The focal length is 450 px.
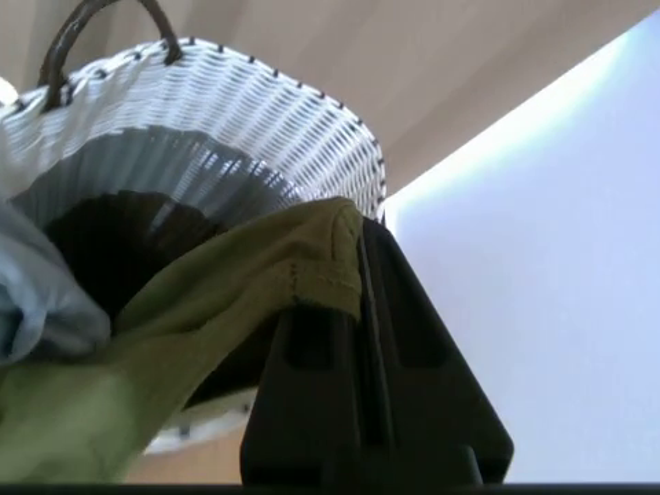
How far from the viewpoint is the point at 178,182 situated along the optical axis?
2.181 ft

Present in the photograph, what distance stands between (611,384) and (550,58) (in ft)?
1.644

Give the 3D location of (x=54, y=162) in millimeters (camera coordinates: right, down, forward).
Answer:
(-289, -89, 457)

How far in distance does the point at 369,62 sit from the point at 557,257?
1.500 ft

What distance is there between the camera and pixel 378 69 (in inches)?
32.38

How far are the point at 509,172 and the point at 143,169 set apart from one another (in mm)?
583

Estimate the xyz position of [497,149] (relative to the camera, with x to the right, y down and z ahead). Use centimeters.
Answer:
(29.0, -17.0, 78.2)

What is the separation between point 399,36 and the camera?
0.755 m

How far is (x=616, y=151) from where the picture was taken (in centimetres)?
64.5

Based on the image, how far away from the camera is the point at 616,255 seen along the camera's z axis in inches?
25.23

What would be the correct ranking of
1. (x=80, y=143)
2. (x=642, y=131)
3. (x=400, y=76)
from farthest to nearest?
1. (x=400, y=76)
2. (x=642, y=131)
3. (x=80, y=143)

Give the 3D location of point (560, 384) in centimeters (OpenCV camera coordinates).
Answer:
(35.2, 21.0, 69.0)

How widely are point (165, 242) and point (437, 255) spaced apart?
0.500 meters

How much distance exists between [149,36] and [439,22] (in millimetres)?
464

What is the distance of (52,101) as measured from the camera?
1.149ft

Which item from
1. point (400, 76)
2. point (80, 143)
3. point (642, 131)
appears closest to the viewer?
point (80, 143)

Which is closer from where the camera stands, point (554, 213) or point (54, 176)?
point (54, 176)

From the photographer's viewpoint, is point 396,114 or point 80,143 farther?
point 396,114

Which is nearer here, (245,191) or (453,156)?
(245,191)

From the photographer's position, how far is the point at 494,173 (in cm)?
78.5

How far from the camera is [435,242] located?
34.61 inches

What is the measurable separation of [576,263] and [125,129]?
0.655m

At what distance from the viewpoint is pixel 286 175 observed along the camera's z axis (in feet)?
2.125
